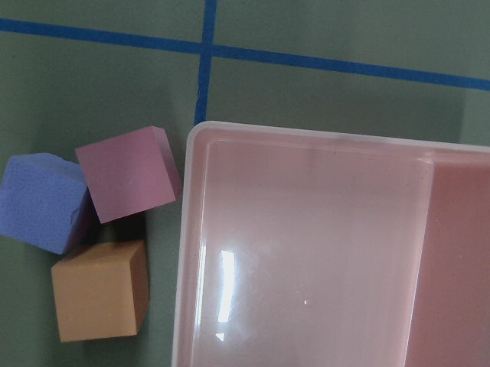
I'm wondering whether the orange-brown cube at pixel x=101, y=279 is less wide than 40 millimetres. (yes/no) no
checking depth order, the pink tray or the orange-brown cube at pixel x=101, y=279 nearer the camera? the orange-brown cube
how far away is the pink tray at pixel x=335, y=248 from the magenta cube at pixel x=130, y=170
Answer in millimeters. roughly 205 millimetres
